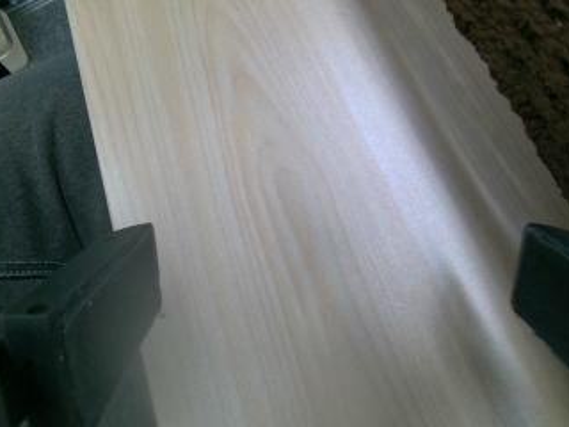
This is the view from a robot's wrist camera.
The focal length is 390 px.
<question>Distance between pixel (491, 283) and pixel (409, 132) please
(Unit: inches)</question>
<answer>The estimated distance from pixel (409, 132) to pixel (491, 283) is 2.4in.</answer>
<question>Pick the nearer of pixel (518, 285) and pixel (393, 95).</question>
<answer>The nearer to the camera, of pixel (518, 285) and pixel (393, 95), is pixel (518, 285).</answer>
<question>How far is it from pixel (265, 267) over to pixel (518, 285)? (Unit: inches)</question>
<answer>The Euclidean distance from pixel (265, 267) to pixel (518, 285) measures 3.2in.</answer>
<question>What's the depth to pixel (491, 283)? (Unit: inches)</question>
<answer>Pixel (491, 283) appears at a camera distance of 4.9in.</answer>
<question>Depth estimate for pixel (265, 267), please. (Unit: inches)</question>
<answer>The distance between the lens and pixel (265, 267) is 5.6in.</answer>
